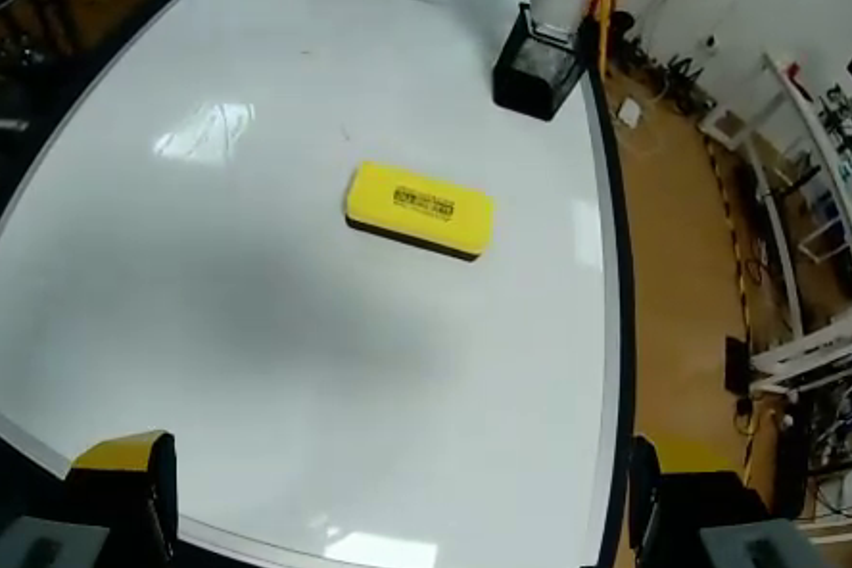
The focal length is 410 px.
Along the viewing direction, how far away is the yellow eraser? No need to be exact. Around 30 centimeters.
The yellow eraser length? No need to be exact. Around 11 centimeters.
